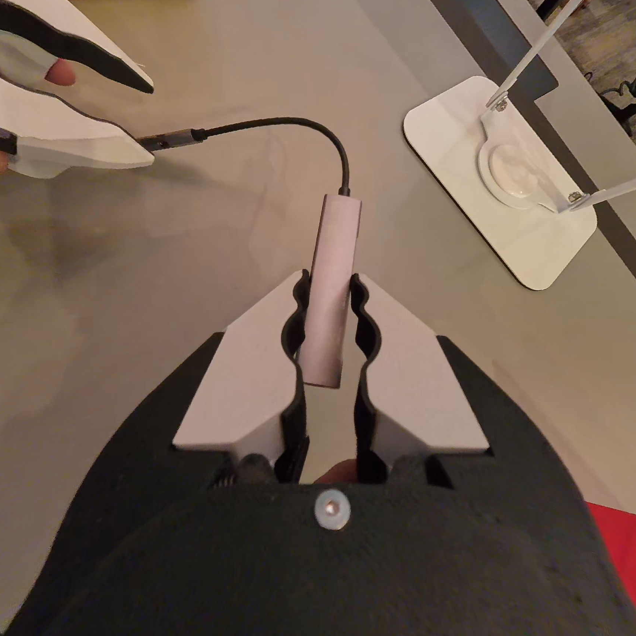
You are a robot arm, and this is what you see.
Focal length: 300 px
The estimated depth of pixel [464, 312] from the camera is 26 cm.
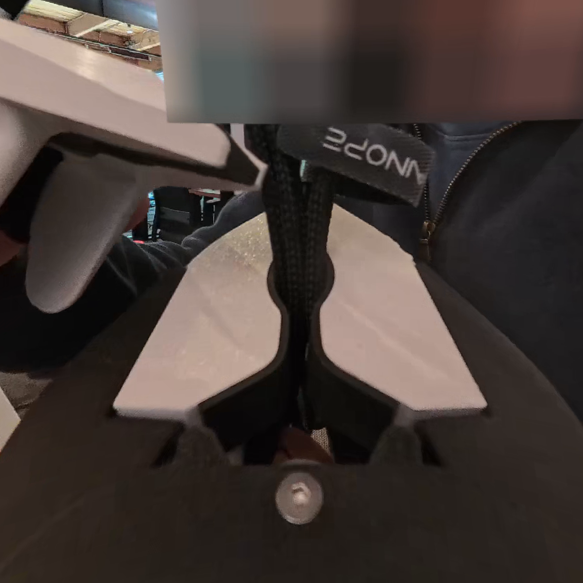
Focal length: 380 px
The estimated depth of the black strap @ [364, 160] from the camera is 8 cm.
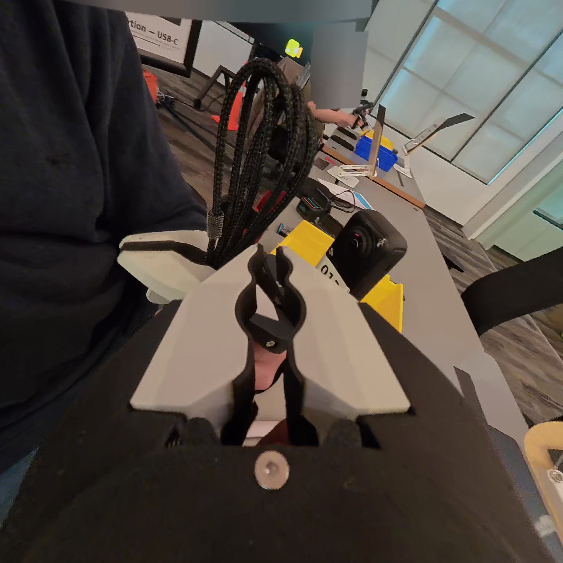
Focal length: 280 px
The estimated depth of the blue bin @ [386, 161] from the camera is 199 cm.
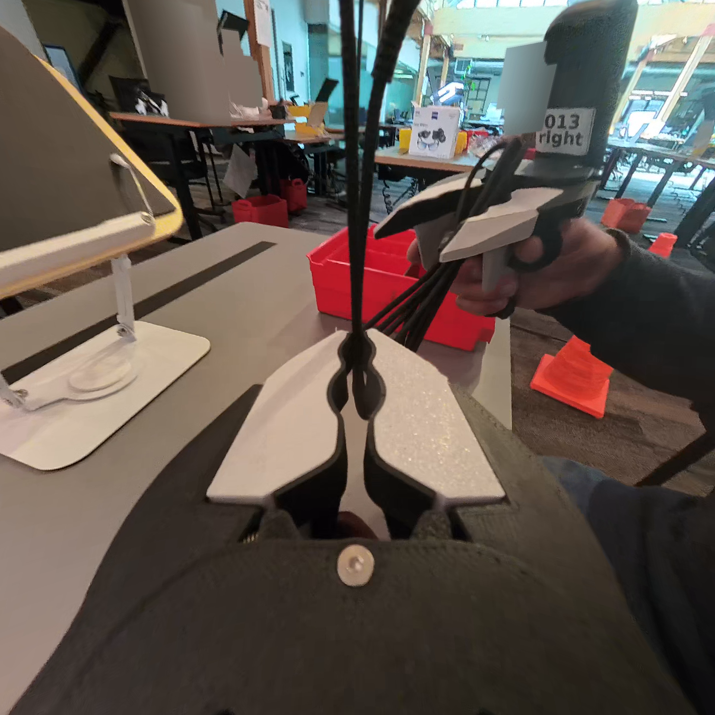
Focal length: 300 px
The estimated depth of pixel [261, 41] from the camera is 341 cm.
